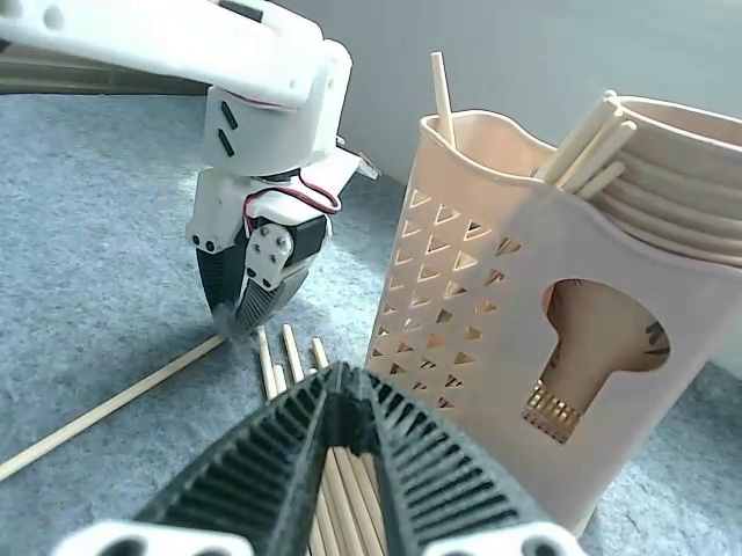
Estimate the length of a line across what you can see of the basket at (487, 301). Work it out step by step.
Physical span ≈ 13.4 cm
Edges: (398, 231), (667, 410)
Apparent span = √((667 - 398)² + (410 - 231)²) = 323 px
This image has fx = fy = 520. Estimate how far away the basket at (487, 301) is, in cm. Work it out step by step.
Depth = focal length × physical span / apparent span = 520 × 13.4 / 323 = 21.6 cm
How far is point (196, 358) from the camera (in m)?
0.296
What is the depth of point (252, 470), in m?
0.088
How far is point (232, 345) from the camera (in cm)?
31.2
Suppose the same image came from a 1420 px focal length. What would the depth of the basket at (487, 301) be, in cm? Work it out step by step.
Depth = focal length × physical span / apparent span = 1420 × 13.4 / 323 = 58.9 cm
